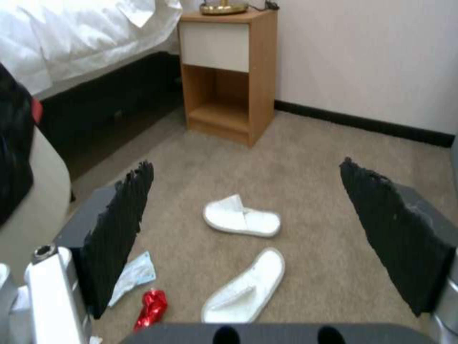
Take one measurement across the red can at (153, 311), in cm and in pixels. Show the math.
Physical span: about 5.8 cm
Edges: (141, 308), (163, 314)
Span in the image = sqrt((163 - 141)^2 + (314 - 308)^2) = 23 px
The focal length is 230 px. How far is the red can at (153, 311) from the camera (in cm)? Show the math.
Depth = focal length * physical span / span in the image = 230 * 5.8 / 23 = 58.0 cm
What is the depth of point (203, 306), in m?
0.60
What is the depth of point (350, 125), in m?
1.24
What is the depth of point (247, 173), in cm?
101.0
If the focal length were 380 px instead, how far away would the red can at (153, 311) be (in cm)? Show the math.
Depth = focal length * physical span / span in the image = 380 * 5.8 / 23 = 95.8 cm
